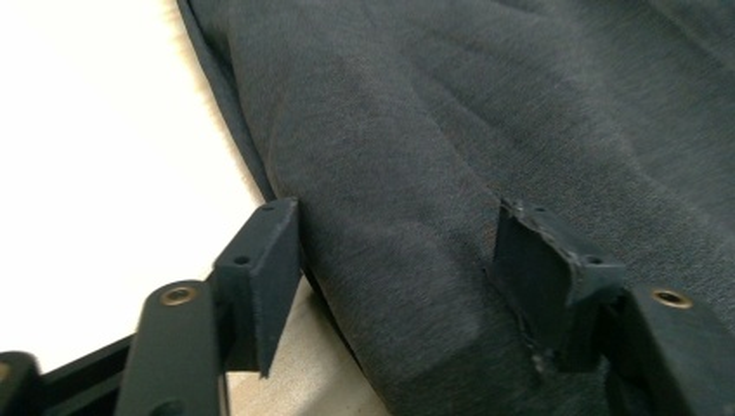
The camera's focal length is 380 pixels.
> How far is point (441, 19) from me, looking through this camera, in centimeters? Leave out the unit.
18.9
> Which object has the greater depth, point (585, 285) or point (89, 342)?
point (89, 342)
> Could you check which is nearer to the camera, point (548, 290) or point (489, 51)?
point (548, 290)
> Which is the far one, point (382, 299) or point (231, 89)?
point (231, 89)
